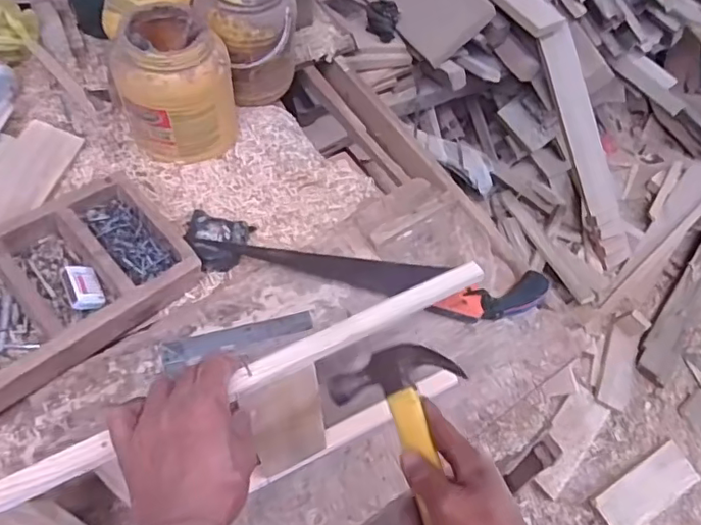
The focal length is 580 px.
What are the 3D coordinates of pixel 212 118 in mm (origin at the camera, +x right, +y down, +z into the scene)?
(-203, -214, 865)

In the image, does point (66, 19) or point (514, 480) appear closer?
point (66, 19)

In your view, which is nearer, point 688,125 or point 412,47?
point 412,47

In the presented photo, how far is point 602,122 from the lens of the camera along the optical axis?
1889mm

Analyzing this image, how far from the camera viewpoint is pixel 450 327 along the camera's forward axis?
80.3 centimetres

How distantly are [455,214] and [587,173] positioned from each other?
76.8 centimetres

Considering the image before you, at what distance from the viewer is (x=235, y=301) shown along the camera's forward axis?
0.815 metres

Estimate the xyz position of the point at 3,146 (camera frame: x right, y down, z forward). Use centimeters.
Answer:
(-49.4, -16.8, 86.1)

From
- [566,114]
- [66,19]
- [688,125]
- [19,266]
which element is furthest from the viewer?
[688,125]

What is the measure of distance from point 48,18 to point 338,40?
51.0 centimetres

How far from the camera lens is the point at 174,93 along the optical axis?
790 mm

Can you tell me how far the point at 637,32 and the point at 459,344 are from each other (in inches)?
41.60

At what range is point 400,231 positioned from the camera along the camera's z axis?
866mm

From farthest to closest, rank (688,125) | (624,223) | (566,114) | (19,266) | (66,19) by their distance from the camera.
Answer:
1. (688,125)
2. (624,223)
3. (566,114)
4. (66,19)
5. (19,266)

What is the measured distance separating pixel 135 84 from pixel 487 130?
1.157 m

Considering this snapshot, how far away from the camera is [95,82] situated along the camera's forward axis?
3.210 ft

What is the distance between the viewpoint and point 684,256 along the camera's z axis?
5.229 feet

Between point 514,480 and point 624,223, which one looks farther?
point 624,223

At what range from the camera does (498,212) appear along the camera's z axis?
1662 mm

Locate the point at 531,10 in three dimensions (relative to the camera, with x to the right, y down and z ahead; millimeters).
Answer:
(409, -572, 1259)

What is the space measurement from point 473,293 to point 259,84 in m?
0.502

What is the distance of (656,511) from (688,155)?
1168mm

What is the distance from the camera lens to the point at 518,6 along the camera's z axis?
4.146ft
